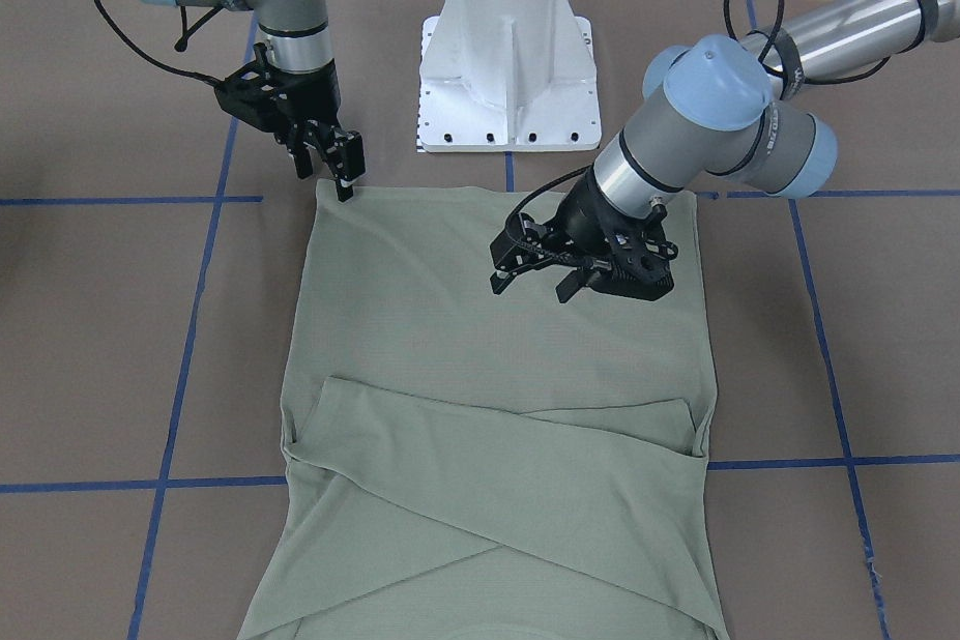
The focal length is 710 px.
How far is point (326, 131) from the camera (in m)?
0.868
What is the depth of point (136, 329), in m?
0.886
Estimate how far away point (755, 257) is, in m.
0.974
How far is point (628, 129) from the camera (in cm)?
61.0
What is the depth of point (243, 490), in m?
0.813
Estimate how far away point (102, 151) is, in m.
1.003
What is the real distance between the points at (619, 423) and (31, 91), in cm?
97.7
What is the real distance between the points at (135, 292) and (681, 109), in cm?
74.1
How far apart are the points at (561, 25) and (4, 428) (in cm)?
85.6
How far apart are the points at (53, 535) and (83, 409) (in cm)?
14.9
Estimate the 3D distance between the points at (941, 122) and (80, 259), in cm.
123.5
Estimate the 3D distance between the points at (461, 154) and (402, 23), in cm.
28.7
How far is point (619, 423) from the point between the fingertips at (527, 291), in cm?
19.6
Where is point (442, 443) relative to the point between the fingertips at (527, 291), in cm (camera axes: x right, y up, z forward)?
-10.1, -17.1, 4.9
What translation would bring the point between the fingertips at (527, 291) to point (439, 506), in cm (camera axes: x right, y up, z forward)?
-10.1, -24.0, 2.3
